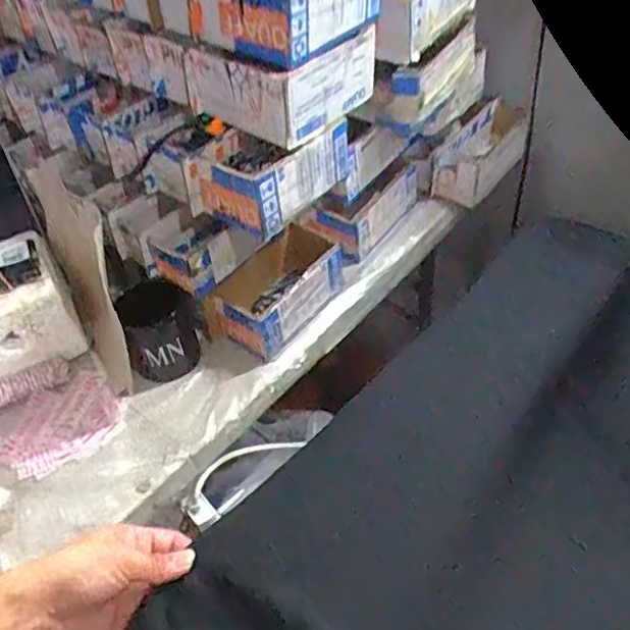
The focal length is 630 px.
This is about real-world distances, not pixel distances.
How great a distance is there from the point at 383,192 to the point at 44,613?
644 mm

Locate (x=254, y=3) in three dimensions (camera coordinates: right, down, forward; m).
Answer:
(-0.058, -0.297, 0.602)

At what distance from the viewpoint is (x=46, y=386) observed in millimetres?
781

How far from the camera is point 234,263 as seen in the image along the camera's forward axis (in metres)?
0.76

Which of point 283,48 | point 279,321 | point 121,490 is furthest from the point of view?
point 279,321

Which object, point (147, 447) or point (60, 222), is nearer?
point (147, 447)

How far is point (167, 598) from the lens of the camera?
19.06 inches

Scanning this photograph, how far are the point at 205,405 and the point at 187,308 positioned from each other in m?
0.12

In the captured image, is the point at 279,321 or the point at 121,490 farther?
the point at 279,321

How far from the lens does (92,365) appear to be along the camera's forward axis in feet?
2.69

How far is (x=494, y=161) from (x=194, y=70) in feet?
1.53

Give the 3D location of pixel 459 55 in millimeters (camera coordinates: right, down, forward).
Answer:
(182, -327, 796)

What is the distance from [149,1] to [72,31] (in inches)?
6.82

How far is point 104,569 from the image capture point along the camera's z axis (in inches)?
18.07

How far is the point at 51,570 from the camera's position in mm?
449

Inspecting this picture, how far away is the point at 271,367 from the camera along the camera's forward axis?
0.77 metres

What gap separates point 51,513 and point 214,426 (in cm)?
19.5

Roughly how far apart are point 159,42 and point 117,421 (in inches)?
16.79

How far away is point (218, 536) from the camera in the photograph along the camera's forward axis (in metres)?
0.50

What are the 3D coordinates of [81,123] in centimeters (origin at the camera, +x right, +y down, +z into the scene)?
(-32.4, -26.5, 87.5)

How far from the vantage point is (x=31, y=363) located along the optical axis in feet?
2.65

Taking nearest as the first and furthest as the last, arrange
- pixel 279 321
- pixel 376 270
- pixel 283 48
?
pixel 283 48 → pixel 279 321 → pixel 376 270

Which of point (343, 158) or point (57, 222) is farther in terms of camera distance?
point (57, 222)
